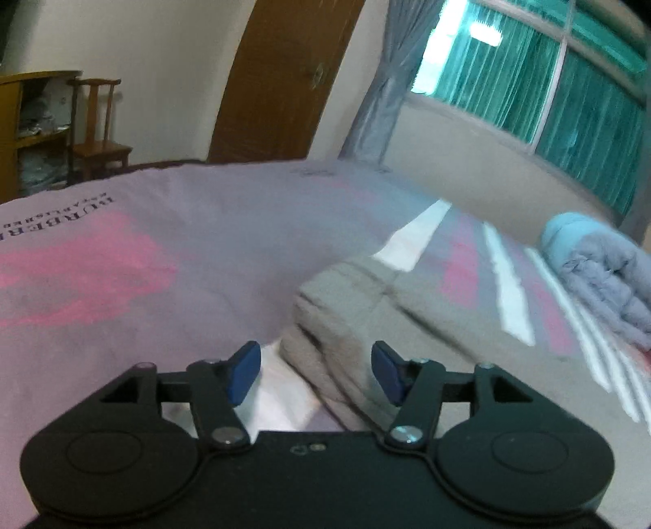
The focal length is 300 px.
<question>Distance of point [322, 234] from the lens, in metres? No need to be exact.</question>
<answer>0.38 m.</answer>
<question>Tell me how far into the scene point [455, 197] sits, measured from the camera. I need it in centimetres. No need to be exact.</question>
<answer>149 cm.</answer>
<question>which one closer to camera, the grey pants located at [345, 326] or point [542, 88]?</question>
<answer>The grey pants located at [345, 326].</answer>
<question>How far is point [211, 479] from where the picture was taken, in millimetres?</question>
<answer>45 mm.</answer>
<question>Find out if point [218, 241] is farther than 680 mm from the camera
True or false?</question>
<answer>False.</answer>
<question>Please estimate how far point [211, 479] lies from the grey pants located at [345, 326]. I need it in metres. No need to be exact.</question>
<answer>0.14 m.</answer>
